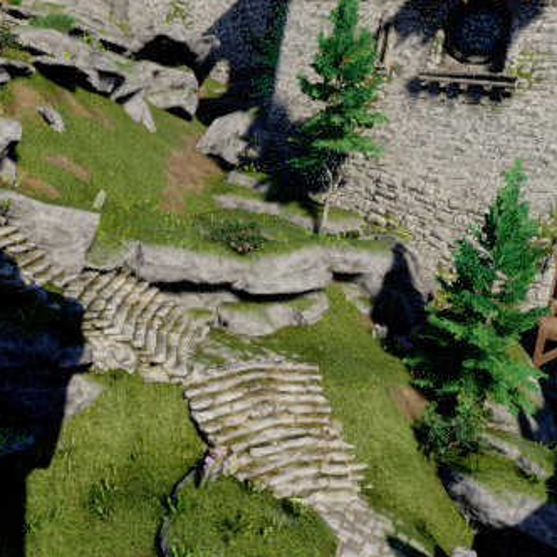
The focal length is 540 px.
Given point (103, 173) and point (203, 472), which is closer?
point (203, 472)

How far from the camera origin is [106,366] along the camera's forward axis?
1337cm

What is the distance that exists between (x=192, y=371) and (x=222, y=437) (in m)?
2.00

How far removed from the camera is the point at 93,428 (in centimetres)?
1281

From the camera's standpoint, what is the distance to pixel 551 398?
2340 cm

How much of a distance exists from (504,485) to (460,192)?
13.7 metres

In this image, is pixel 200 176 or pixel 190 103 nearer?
pixel 200 176

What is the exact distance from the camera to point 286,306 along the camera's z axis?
18.8m

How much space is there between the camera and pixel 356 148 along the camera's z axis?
70.2ft

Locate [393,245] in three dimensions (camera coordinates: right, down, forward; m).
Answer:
(4.61, -1.43, 21.81)

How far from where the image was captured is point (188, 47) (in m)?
32.9

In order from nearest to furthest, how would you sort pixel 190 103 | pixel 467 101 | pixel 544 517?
pixel 544 517 < pixel 467 101 < pixel 190 103

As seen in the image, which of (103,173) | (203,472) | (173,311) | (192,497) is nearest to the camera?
(192,497)

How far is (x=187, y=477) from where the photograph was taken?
489 inches

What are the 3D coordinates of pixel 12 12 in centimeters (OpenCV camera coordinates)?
(-1429, -1428, 2684)

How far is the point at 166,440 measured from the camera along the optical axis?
1334 cm

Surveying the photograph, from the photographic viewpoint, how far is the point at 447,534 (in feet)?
42.5

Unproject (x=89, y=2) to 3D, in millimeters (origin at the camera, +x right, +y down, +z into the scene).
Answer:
(-11681, -17068, 30956)

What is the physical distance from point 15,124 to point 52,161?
8.16 ft

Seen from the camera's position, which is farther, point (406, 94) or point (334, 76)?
point (406, 94)

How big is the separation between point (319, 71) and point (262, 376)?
1431 cm

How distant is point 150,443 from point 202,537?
290 cm

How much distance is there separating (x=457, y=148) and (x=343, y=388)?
14004 mm
